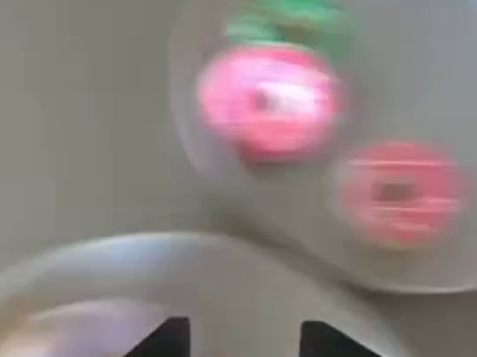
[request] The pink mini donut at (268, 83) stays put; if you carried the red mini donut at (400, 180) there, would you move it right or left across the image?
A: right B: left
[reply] B
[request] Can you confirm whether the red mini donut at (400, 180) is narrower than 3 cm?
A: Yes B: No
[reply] B
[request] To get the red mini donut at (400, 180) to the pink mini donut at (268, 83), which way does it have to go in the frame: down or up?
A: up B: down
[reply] A
